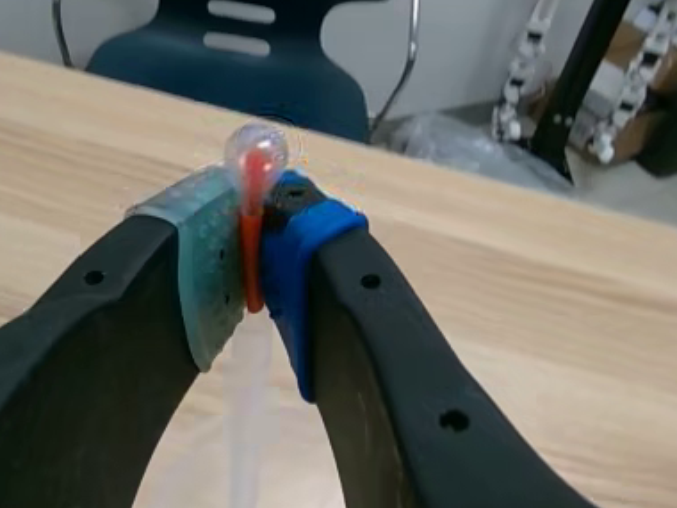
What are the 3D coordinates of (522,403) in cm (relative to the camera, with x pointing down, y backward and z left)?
(7.3, -35.5, -9.1)

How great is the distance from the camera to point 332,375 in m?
0.093

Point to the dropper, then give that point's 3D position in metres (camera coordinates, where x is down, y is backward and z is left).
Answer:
(259, 147), at (-0.018, -0.118, 0.014)

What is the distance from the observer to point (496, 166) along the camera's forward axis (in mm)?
1749

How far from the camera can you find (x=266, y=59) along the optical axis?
1116mm

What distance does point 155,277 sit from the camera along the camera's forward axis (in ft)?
0.303

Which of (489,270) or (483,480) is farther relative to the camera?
(489,270)

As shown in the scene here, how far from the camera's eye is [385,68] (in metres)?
1.549

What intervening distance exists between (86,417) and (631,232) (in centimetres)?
46.1

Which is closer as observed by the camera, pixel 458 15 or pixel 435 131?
pixel 458 15

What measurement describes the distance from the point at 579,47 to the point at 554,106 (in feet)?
0.556

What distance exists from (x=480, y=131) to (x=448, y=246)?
1.493 meters

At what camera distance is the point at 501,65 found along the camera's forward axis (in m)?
1.790

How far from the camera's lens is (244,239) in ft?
0.387

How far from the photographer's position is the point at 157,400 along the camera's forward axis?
0.324 feet

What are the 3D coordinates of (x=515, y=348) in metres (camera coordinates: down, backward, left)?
(0.050, -0.381, -0.094)

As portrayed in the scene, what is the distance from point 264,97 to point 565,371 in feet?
2.575

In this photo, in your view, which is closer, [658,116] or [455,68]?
[455,68]
